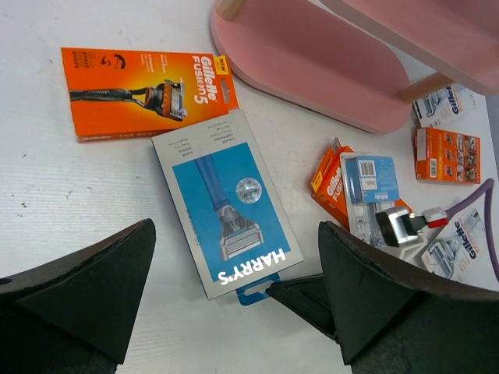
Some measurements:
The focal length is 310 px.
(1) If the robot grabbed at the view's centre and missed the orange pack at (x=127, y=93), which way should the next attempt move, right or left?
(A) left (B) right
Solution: A
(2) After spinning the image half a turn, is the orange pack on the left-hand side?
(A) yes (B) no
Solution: B
